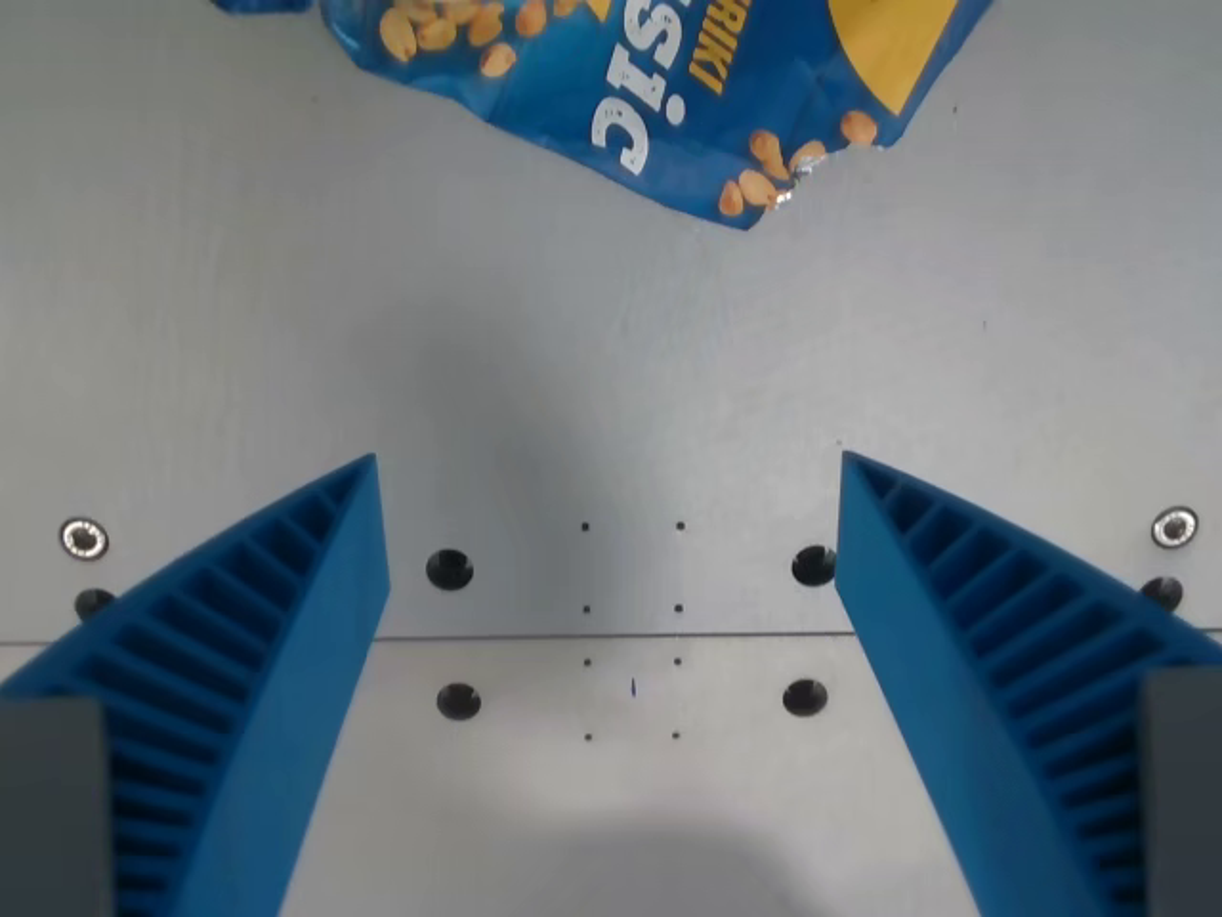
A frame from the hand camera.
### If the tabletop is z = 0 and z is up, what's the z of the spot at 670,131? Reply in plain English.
Its height is 2.3 cm.

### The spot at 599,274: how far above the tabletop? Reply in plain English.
It's 0.0 cm up.

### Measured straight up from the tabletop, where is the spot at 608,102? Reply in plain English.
It's 1.6 cm up.

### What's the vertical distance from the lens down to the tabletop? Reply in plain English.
The camera is at 38.7 cm.

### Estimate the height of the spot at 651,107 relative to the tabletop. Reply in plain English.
It's 2.0 cm up.

